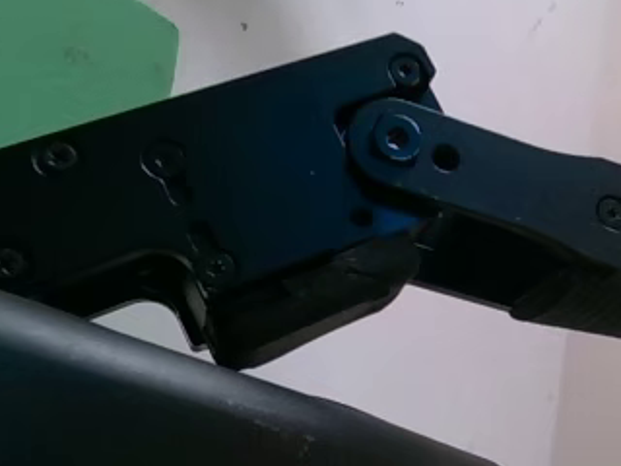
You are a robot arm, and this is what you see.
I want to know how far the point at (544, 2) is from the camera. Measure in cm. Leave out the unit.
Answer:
61.0
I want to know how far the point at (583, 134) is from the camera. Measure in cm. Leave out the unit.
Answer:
72.3
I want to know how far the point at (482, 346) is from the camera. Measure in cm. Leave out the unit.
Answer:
49.0
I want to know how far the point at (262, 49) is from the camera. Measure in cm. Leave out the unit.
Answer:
29.5
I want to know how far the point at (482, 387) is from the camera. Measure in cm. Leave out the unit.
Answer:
48.8
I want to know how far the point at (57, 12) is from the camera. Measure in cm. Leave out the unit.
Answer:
15.9
